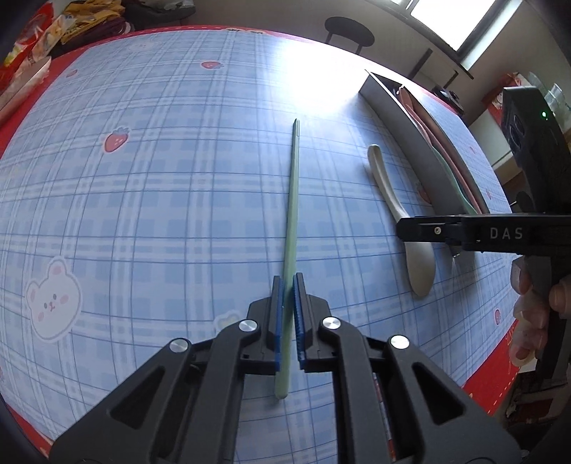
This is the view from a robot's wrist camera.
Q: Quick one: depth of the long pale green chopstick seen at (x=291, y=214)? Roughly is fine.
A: about 0.15 m
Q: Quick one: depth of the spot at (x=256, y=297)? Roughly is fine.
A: about 0.13 m
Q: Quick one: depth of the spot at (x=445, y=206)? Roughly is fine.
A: about 0.20 m
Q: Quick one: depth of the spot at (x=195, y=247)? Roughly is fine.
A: about 0.13 m
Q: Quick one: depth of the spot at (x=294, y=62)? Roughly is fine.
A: about 0.27 m
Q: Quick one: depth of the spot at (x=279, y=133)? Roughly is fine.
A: about 0.19 m
